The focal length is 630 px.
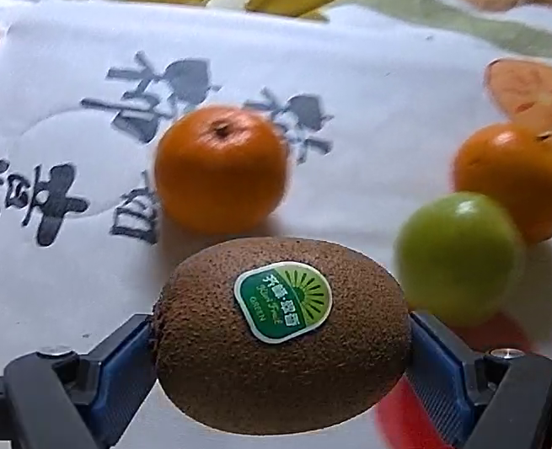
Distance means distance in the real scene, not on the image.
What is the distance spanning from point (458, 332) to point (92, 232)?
165mm

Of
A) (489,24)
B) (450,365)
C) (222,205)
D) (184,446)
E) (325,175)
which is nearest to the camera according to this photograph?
(450,365)

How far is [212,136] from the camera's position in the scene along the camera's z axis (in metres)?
0.255

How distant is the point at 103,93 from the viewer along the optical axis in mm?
324

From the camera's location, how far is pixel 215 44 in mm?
359

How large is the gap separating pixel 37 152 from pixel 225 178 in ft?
0.351

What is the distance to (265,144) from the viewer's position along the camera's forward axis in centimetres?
26.1

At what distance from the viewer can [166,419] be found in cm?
22.4

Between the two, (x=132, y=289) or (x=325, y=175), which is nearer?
(x=132, y=289)

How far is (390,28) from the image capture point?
2.252ft

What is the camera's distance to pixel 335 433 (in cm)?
22.9

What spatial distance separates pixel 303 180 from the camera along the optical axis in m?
0.303

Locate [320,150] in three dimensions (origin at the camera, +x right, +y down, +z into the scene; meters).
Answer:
(0.023, -0.037, 0.316)

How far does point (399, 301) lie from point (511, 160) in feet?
0.501

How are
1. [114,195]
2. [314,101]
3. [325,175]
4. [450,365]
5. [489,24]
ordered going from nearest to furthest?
[450,365] < [114,195] < [325,175] < [314,101] < [489,24]

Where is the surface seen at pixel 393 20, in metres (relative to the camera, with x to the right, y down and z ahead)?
(0.137, -0.237, 0.698)

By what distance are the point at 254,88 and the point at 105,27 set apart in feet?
0.338

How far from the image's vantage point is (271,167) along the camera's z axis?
26.1 cm

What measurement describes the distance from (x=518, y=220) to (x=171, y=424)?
0.169 meters

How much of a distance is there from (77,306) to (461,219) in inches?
6.21

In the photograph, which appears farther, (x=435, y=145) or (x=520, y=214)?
(x=435, y=145)

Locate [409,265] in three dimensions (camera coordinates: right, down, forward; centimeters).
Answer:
(5.2, 1.6, 24.3)

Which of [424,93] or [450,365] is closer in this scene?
[450,365]
